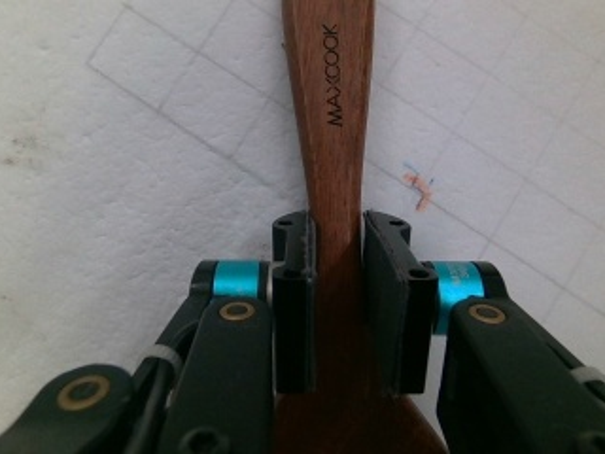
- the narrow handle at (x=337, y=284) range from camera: 9.2 cm
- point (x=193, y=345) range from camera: 6.0 cm
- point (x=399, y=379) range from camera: 7.5 cm
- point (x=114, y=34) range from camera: 11.4 cm
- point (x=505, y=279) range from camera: 11.3 cm
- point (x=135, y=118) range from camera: 11.3 cm
